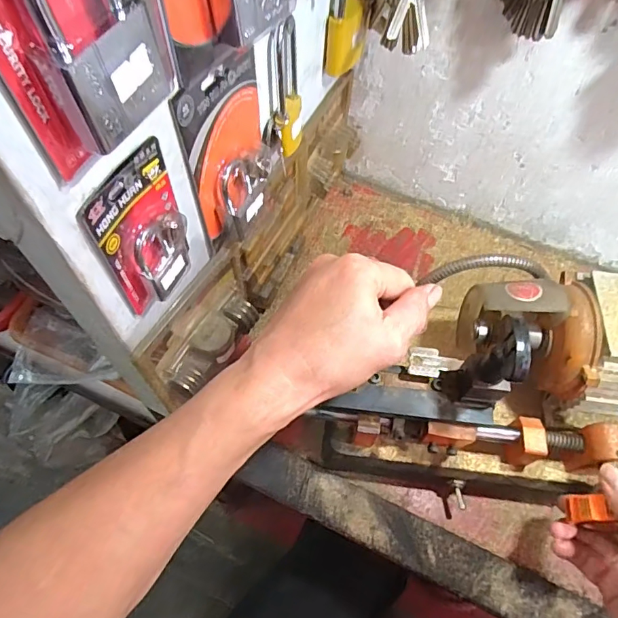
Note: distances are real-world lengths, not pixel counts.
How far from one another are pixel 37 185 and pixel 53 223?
0.069ft

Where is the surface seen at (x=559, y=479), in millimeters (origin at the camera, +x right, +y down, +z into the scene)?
(209, 142, 394)

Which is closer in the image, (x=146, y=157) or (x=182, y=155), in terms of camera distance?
(x=146, y=157)

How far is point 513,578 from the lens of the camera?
1.289 ft

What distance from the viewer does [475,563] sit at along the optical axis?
15.69 inches

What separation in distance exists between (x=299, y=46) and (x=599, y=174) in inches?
12.99

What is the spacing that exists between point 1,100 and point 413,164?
1.596 feet

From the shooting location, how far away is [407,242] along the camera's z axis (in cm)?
58.6

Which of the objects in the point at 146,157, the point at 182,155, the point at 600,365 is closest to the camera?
the point at 146,157

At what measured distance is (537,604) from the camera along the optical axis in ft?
1.258

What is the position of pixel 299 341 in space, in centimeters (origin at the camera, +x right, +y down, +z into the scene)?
(-0.5, 1.8, 26.3)

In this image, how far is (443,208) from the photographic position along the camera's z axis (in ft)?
2.014

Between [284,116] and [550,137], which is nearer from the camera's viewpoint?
[284,116]

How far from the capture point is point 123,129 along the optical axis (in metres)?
0.193

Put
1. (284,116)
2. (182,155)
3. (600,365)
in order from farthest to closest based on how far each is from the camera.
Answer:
(284,116) → (600,365) → (182,155)

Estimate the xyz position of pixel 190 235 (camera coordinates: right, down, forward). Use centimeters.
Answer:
(-8.3, -5.2, 33.0)

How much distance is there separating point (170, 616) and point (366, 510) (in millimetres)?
765

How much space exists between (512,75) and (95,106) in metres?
0.406

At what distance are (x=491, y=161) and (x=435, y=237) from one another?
109mm

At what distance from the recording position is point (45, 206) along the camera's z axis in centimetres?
20.4

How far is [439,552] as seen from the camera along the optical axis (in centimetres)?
40.0

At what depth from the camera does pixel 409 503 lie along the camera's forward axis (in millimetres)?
427
